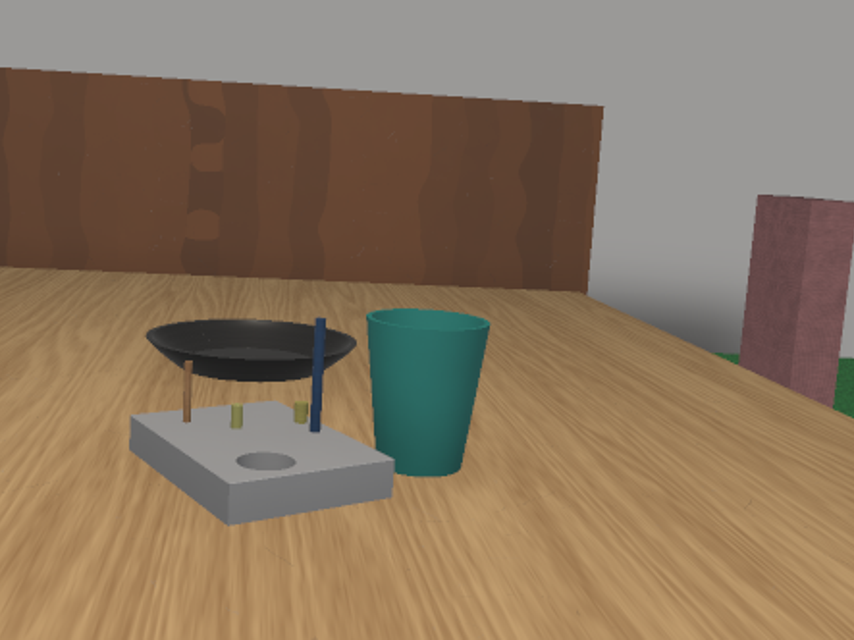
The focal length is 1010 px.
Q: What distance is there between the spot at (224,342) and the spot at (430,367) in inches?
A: roughly 13.8 in
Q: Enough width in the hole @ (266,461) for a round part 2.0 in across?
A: no
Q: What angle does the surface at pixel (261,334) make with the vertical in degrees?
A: roughly 49°
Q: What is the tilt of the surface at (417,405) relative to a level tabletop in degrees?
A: roughly 83°
